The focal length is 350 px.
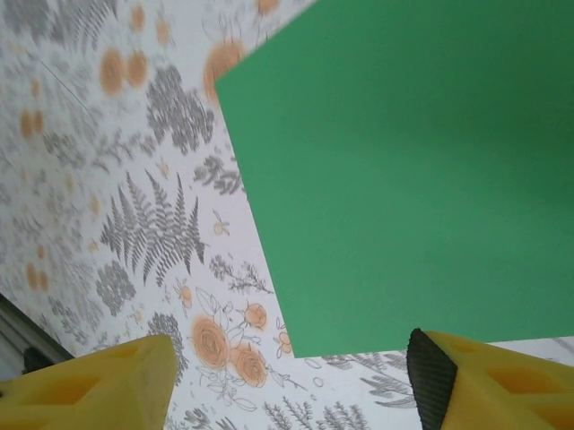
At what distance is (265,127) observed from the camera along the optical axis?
216mm

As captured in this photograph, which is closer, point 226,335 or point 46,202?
point 226,335

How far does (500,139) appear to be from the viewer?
0.472 feet

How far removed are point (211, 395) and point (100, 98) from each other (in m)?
0.283

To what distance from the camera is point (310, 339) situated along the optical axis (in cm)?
21.0

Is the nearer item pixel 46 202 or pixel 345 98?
pixel 345 98

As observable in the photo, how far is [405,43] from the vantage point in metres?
0.163

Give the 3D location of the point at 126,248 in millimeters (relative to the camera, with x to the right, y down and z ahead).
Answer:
(-151, 32, 324)

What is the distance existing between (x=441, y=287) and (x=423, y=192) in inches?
1.78

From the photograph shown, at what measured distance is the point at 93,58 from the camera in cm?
33.0

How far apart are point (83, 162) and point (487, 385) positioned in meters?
0.397

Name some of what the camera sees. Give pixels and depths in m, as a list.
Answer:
- sheet (404, 161): 0.168 m

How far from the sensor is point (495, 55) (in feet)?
0.467

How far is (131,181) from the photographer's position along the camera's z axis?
309 millimetres

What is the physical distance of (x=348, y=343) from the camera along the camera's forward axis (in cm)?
19.5

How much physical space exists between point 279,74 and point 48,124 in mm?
337

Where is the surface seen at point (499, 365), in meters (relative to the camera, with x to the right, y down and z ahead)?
(0.043, 0.031, 0.071)

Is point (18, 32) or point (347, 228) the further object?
point (18, 32)
